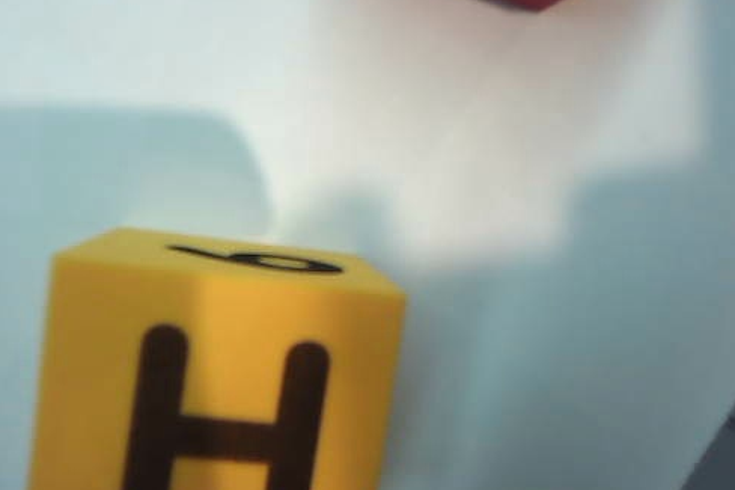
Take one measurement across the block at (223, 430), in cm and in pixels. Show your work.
Physical span ≈ 5.1 cm
Endpoints: (38, 411), (381, 447)
Span in pixels = √((381 - 38)² + (447 - 411)²) = 345 px
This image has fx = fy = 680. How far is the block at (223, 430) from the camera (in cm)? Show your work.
Distance from the camera = focal length · physical span / span in pixels = 680 · 5.1 / 345 = 10.1 cm
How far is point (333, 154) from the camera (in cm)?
15.0
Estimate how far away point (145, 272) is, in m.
0.098
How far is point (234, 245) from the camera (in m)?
0.142
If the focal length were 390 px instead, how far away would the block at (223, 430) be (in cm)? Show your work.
Distance from the camera = focal length · physical span / span in pixels = 390 · 5.1 / 345 = 5.8 cm
